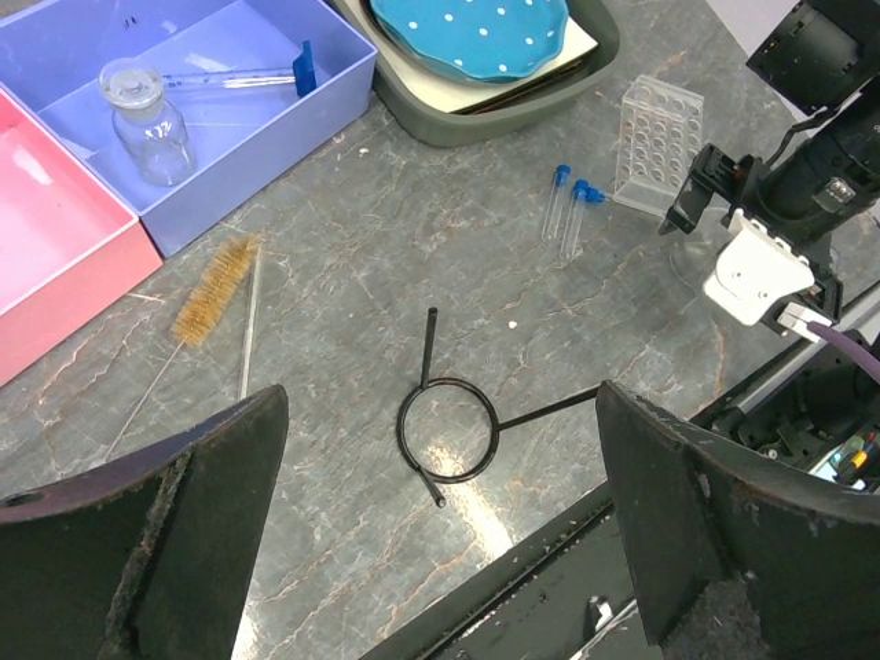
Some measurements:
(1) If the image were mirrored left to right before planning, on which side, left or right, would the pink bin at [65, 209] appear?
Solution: Right.
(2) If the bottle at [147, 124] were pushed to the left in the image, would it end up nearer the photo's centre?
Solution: No.
